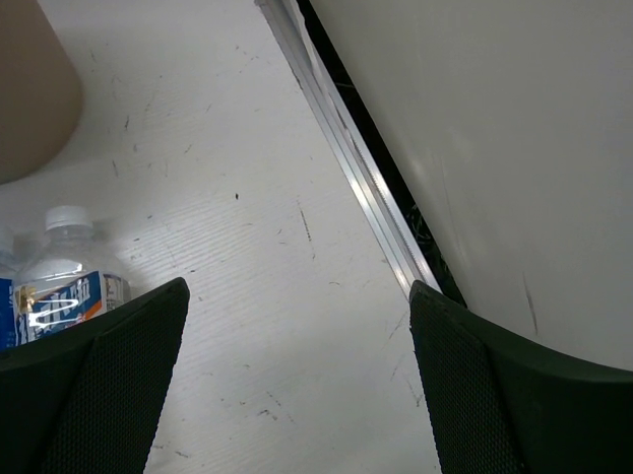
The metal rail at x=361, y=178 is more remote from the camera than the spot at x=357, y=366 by 6.2 cm.
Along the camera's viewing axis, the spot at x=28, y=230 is 32.1 cm out.
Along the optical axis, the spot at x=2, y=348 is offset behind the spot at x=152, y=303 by 13.1 cm.
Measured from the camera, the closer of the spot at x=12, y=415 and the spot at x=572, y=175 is the spot at x=12, y=415.
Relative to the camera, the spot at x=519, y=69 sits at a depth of 24.1 cm.
